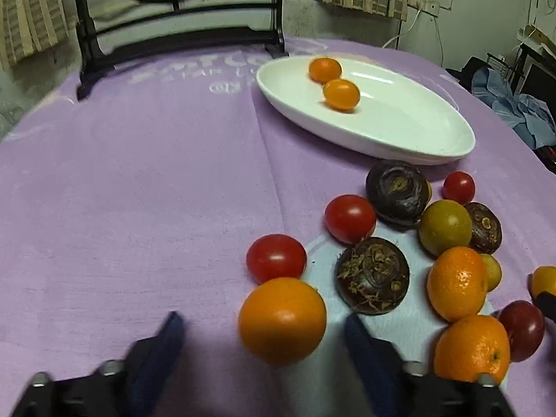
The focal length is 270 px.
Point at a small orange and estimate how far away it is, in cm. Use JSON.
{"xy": [283, 320], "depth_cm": 9.9}
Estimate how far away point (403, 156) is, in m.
0.179
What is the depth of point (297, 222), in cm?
16.6
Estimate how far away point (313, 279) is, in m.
0.145
